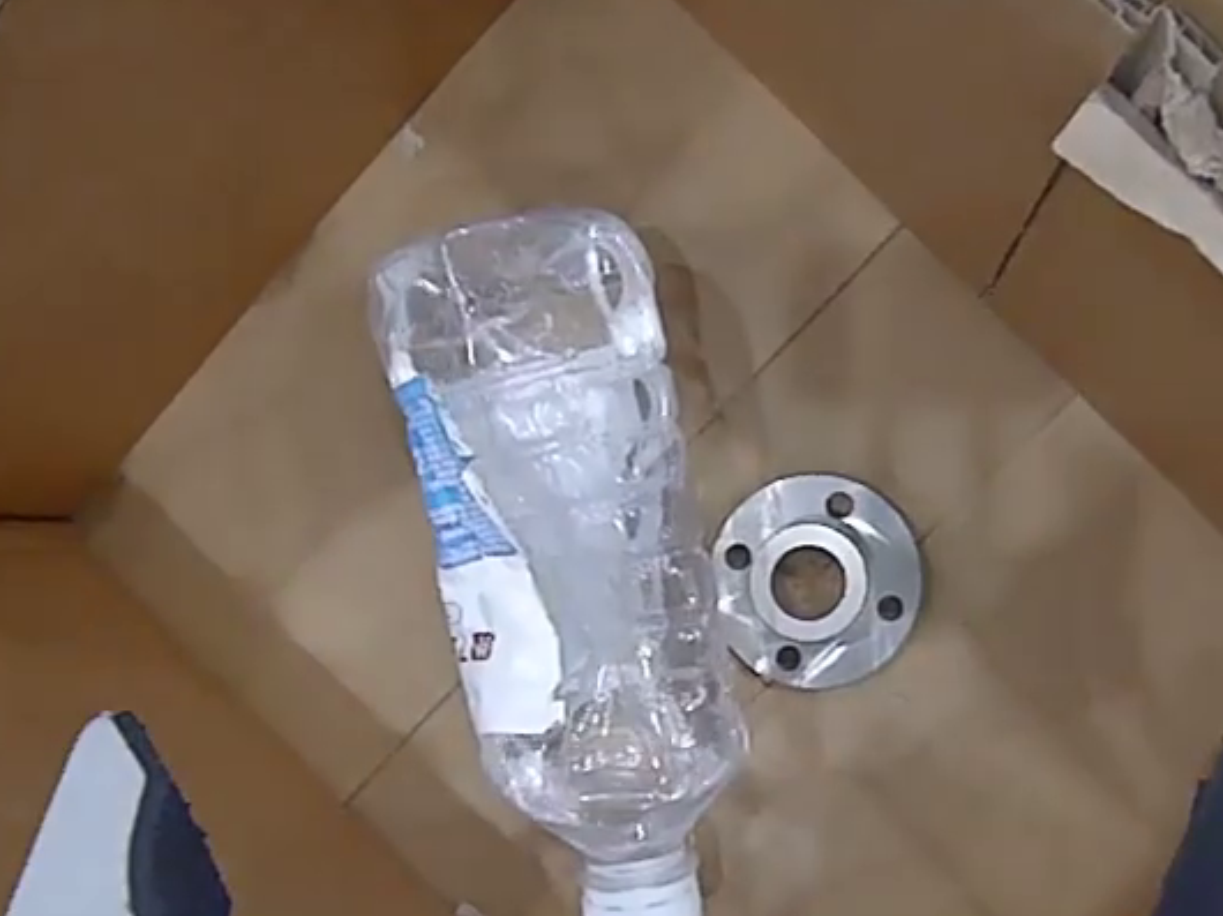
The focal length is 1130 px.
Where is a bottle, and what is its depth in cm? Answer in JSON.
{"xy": [520, 333], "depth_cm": 24.5}
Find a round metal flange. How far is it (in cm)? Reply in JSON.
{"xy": [818, 571], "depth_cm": 29.5}
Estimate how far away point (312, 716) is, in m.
0.32
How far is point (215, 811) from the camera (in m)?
0.27
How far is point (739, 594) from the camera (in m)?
0.30
